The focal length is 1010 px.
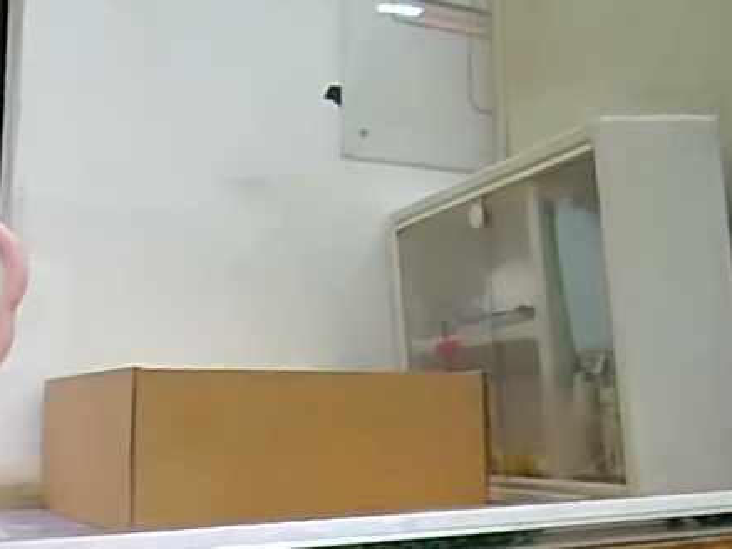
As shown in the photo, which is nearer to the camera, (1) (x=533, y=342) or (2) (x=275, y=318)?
(1) (x=533, y=342)

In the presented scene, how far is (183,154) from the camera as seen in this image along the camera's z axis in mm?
976

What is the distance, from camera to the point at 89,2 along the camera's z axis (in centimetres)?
90.9

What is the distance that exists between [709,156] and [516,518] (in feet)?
1.005

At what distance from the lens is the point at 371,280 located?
3.236ft

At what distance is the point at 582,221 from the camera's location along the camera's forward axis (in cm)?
72.7

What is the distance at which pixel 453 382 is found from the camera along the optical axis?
2.358 feet

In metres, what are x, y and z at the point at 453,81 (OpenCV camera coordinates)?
(0.093, -0.206, 1.079)

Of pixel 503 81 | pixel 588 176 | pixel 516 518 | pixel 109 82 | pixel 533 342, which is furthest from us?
pixel 503 81

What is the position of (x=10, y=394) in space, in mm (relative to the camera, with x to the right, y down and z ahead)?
(-279, 94, 789)

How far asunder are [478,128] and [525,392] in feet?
1.203

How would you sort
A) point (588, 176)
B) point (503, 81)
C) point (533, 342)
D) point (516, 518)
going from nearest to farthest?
1. point (516, 518)
2. point (588, 176)
3. point (533, 342)
4. point (503, 81)

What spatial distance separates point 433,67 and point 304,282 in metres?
0.272

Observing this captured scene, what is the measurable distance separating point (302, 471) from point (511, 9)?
590mm

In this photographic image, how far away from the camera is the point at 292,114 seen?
3.240ft

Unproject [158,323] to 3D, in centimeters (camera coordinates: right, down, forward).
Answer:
(-20.0, 4.8, 97.2)

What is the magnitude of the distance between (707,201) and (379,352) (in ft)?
1.219

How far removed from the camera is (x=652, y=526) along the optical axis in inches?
25.26

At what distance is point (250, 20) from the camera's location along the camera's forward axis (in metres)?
0.973

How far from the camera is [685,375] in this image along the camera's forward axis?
2.231 feet

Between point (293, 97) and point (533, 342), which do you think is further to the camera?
point (293, 97)

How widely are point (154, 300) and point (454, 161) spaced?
330mm

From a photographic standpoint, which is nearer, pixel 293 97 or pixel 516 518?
pixel 516 518
